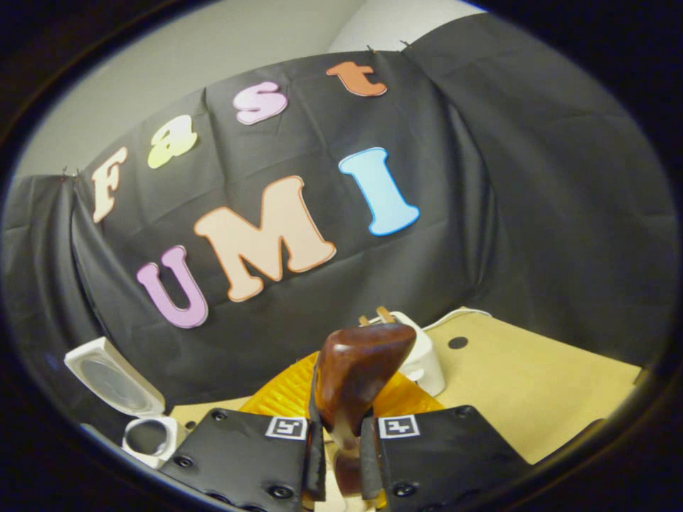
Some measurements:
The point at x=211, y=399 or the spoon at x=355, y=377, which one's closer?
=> The spoon at x=355, y=377
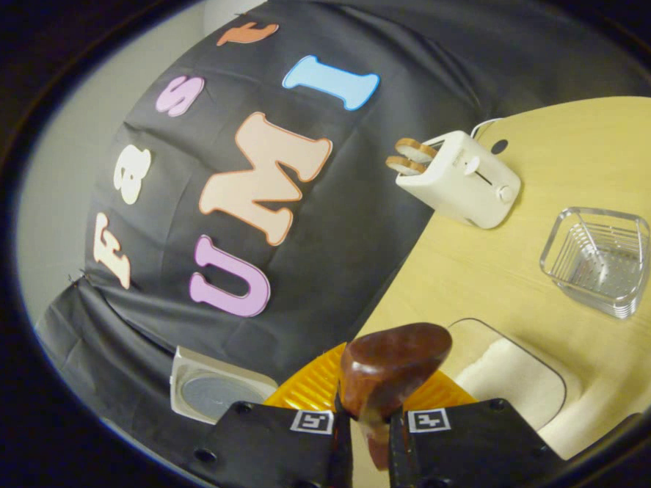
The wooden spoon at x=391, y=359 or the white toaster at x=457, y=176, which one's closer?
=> The wooden spoon
